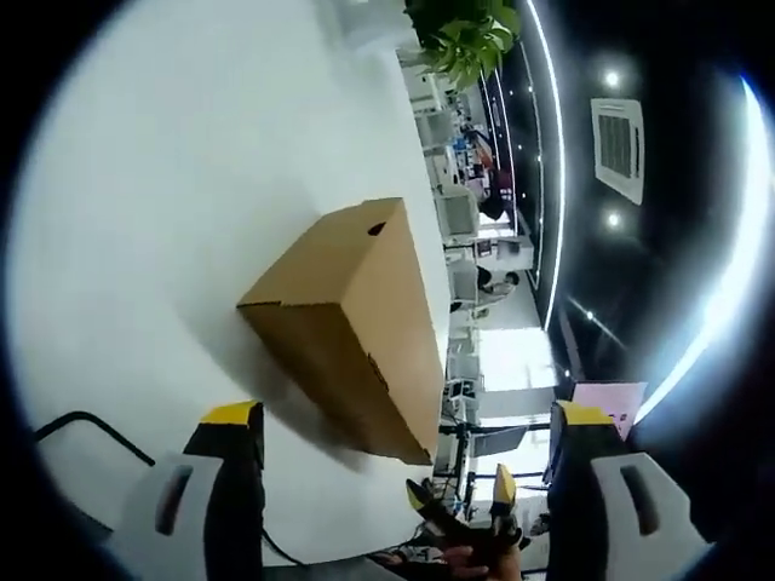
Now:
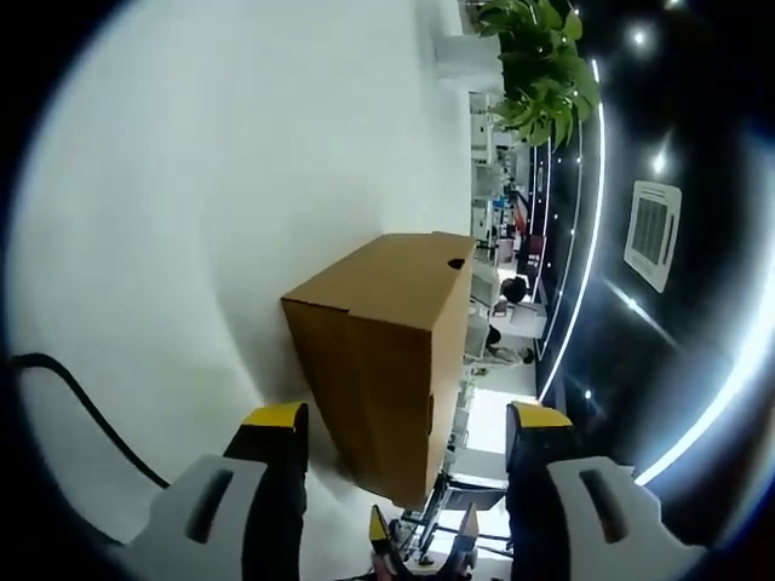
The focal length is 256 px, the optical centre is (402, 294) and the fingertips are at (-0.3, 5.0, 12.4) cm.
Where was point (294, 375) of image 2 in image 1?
[272, 368]
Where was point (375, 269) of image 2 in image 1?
[307, 254]
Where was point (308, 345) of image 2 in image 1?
[270, 338]
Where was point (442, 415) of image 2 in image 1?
[419, 371]
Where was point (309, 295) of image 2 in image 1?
[254, 296]
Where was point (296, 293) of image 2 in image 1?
[246, 297]
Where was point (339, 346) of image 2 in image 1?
[291, 336]
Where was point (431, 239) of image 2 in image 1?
[359, 210]
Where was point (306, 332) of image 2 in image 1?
[264, 327]
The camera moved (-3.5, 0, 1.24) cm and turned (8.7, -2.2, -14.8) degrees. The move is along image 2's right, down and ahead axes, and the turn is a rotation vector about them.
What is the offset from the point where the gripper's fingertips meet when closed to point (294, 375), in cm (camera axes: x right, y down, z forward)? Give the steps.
In image 1: (272, 368)
Lens distortion: too large to triangulate
Depth by eye ~ 15.4 cm
Right of the camera ~ -7.2 cm
Down from the camera ~ 5.4 cm
Offset = (right, down, depth) - fingertips = (-7.2, 5.4, 15.4) - (-0.3, 5.0, 12.4) = (-6.9, 0.4, 3.0) cm
Between the fingers? no
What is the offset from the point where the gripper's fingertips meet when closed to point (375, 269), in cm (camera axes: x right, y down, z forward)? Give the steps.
In image 1: (307, 254)
Lens distortion: too large to triangulate
Depth by eye ~ 16.8 cm
Right of the camera = (x - centre x) * depth / focal length = (375 - 402) * 16.8 / 256 = -1.8 cm
Down from the camera = (y - centre y) * depth / focal length = (269 - 294) * 16.8 / 256 = -1.6 cm
Offset = (right, down, depth) - fingertips = (-1.8, -1.6, 16.8) - (-0.3, 5.0, 12.4) = (-1.5, -6.6, 4.4) cm
Between the fingers? no
